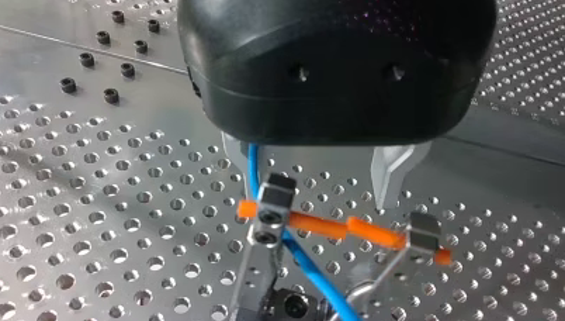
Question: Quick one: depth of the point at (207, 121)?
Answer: 31.0 centimetres

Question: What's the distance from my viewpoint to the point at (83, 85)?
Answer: 31.0 centimetres

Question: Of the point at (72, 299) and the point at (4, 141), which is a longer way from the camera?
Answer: the point at (4, 141)

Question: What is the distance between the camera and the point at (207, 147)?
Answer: 29.5 centimetres

